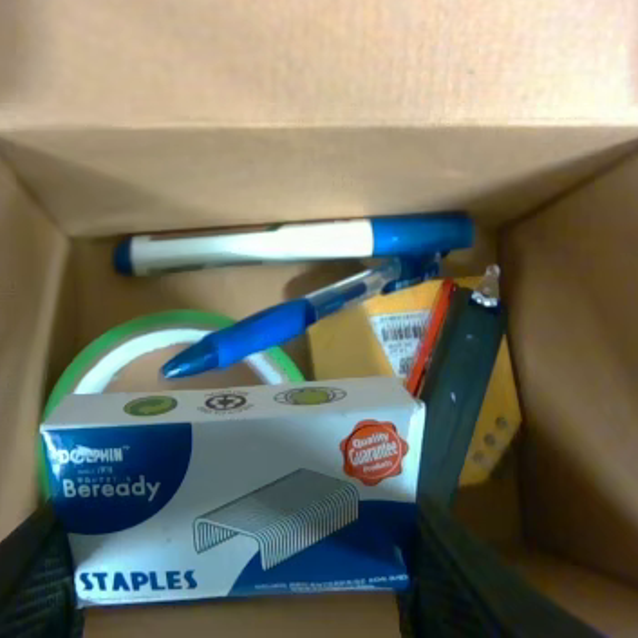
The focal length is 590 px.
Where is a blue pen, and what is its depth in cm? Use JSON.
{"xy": [266, 329], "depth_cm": 18.7}
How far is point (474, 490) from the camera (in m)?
0.238
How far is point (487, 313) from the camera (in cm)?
19.9
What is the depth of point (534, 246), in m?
0.224
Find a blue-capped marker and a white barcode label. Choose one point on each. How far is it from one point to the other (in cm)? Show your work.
Blue-capped marker: pixel (434, 232), depth ≈ 22.0 cm
White barcode label: pixel (398, 328), depth ≈ 22.7 cm
Offset across the image ≈ 3.8 cm
Depth offset = 22.7 − 22.0 = 0.7 cm
Distance = √(offset across the image² + depth offset²) = √(3.8² + 0.7²) = 3.9 cm
